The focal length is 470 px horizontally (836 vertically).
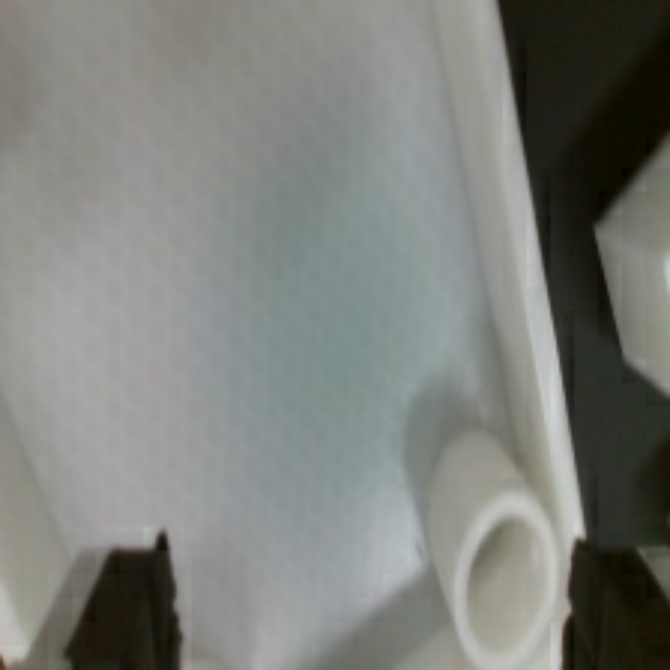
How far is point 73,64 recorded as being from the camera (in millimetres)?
129

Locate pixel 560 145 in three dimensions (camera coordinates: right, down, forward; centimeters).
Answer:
(7.3, -3.4, 15.6)

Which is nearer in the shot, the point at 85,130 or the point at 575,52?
the point at 85,130

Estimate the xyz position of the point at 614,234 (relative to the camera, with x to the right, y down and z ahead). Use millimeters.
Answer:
(89, -17, 153)

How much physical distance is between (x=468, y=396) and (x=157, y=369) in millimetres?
101

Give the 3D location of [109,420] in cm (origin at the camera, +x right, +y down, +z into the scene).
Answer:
(-7.0, 1.5, 14.3)

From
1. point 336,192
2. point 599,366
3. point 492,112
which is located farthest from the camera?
point 599,366

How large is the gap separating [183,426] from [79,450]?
3.1 centimetres

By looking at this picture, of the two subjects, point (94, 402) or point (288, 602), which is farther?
point (288, 602)

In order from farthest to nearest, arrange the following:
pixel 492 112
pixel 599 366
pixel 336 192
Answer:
pixel 599 366, pixel 336 192, pixel 492 112

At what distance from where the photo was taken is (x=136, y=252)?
138 millimetres

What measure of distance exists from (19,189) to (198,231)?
0.157ft

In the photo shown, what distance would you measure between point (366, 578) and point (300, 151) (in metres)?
0.09

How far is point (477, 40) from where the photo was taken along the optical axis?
123 mm

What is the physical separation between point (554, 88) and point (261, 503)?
122 millimetres

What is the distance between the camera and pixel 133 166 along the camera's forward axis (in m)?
0.14

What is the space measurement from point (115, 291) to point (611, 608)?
0.13 metres

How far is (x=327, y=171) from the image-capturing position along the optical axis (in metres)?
0.14

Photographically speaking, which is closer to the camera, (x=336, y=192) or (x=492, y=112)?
(x=492, y=112)

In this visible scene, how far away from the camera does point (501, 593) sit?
0.15 metres

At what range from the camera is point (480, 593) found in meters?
0.16

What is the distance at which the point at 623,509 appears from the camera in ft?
0.60

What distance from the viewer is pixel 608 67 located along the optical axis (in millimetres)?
155
